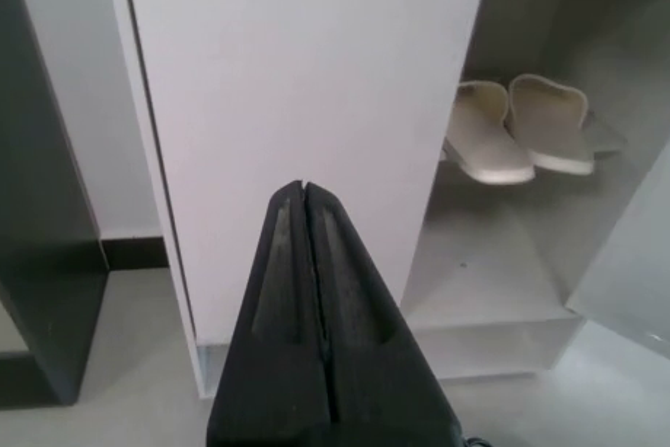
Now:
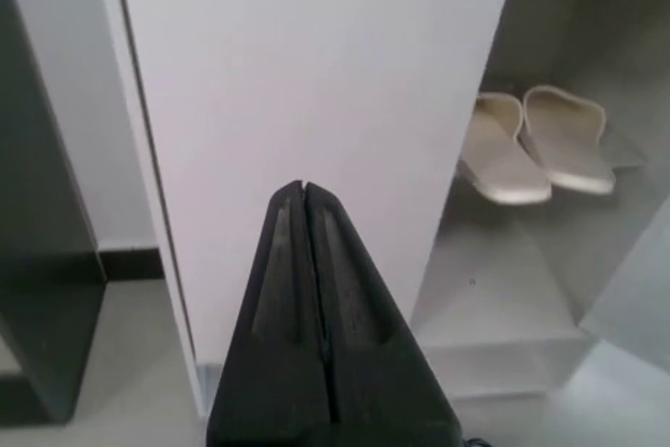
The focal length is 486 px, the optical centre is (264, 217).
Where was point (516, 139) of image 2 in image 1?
[502, 124]
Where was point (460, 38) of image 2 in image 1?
[442, 25]
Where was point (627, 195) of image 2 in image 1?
[608, 178]
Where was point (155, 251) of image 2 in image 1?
[158, 240]
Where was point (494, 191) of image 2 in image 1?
[480, 172]
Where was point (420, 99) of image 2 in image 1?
[405, 84]
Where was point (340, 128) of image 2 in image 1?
[330, 112]
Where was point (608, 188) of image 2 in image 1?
[588, 169]
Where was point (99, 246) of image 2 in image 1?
[102, 235]
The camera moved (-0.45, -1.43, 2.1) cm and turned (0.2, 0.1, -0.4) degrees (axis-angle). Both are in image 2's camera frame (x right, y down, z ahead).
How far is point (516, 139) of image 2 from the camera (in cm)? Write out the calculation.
Same point in image 1: (502, 124)
Lens distortion: small
Without the rotation = (502, 124) rotated by (-0.2, -0.1, 0.4) degrees = (501, 127)
Shift in x = 501 - 516 = -15 px
Pixels from centre = 501 - 264 = 237 px
Depth = (focal length * move right - pixels from centre * move ahead) / shift = (486 * (-0.45) - 237 * 2.1) / (-15) = (-218.7 - 497.7) / (-15) = -716.4 / (-15) = 47.8 cm
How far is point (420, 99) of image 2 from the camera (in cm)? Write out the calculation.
Same point in image 1: (405, 84)
Lens distortion: small
Without the rotation = (405, 84) rotated by (-0.2, -0.1, 0.4) degrees = (405, 87)
Shift in x = 405 - 420 = -15 px
Pixels from centre = 405 - 264 = 141 px
Depth = (focal length * move right - pixels from centre * move ahead) / shift = (486 * (-0.45) - 141 * 2.1) / (-15) = (-218.7 - 296.1) / (-15) = -514.8 / (-15) = 34.3 cm
